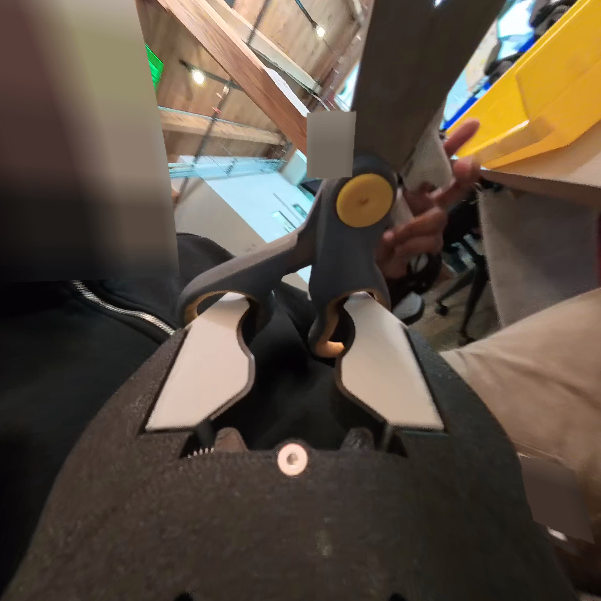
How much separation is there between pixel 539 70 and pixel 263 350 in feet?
1.322

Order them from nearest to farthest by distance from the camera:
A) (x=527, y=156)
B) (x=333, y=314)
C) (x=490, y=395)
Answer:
1. (x=333, y=314)
2. (x=490, y=395)
3. (x=527, y=156)

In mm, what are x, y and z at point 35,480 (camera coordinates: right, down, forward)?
(-144, 98, 137)

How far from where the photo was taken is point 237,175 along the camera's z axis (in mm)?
4898

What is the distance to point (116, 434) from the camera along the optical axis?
60mm

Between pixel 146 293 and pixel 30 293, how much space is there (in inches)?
3.22

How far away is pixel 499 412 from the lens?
23.2 cm

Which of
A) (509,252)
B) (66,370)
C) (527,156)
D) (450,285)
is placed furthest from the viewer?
(450,285)

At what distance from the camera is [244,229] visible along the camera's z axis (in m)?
4.244

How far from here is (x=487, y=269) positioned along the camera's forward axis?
117.0 centimetres

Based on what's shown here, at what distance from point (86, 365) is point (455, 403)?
0.764 ft

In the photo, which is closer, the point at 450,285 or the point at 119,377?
the point at 119,377

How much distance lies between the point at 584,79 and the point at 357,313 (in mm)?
389

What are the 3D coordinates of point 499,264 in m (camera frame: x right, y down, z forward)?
(0.501, -0.090, 0.637)

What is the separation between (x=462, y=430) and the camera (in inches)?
2.43

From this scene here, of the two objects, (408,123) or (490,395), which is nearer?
(408,123)

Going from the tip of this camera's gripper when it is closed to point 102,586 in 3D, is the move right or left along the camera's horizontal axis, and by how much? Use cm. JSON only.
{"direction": "left", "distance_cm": 2.9}

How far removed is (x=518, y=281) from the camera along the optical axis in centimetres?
62.6

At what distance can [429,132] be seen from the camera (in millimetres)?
200

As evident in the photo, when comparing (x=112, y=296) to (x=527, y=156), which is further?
(x=527, y=156)

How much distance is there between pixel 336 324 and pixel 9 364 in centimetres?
22.2

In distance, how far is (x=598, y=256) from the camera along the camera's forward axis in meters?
0.511

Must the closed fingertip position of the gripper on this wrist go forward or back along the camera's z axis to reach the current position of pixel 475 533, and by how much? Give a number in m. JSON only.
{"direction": "back", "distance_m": 0.110}

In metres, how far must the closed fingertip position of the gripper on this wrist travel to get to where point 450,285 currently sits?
1.858

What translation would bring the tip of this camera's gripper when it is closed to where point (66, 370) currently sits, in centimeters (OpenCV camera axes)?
(-16.6, 6.4, 2.6)

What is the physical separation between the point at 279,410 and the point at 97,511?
0.614ft

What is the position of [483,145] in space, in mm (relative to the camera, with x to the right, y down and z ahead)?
(279, -237, 384)
